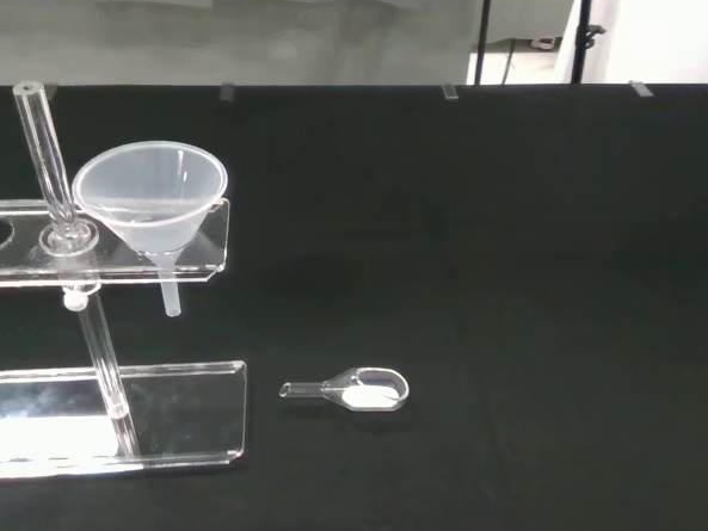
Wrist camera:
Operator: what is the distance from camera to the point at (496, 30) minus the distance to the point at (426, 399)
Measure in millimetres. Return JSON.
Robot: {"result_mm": 1910}
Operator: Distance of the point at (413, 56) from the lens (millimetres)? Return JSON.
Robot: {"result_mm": 1390}
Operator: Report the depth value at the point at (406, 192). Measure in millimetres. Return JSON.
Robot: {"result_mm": 838}
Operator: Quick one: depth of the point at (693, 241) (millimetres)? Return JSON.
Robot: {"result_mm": 792}
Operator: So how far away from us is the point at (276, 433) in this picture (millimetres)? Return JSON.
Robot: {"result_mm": 578}
